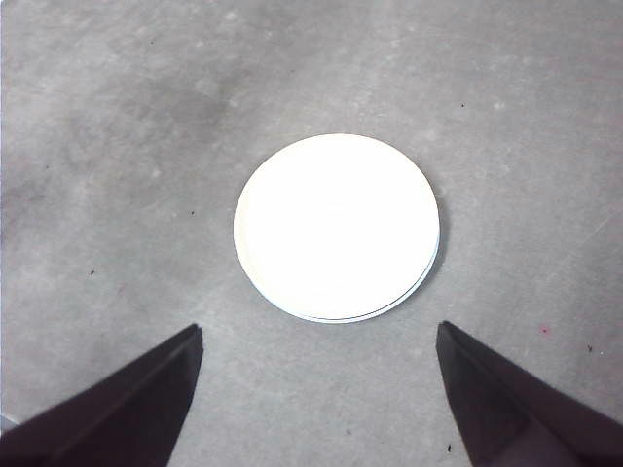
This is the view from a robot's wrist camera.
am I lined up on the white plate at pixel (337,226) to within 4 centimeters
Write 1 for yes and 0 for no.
0
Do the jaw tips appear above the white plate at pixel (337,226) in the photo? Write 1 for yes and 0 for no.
0.
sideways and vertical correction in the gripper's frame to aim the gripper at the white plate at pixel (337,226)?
0.019 meters right and 0.089 meters down.
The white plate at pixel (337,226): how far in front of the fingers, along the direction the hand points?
Approximately 0.327 meters.
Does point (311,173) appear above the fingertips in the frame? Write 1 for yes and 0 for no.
1.
